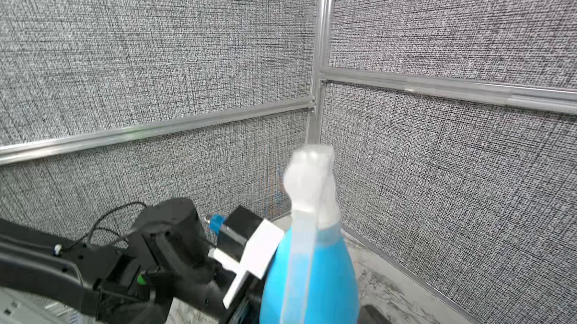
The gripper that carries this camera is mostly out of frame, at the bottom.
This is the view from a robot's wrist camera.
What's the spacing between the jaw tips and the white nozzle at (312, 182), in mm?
Close to 78 mm.
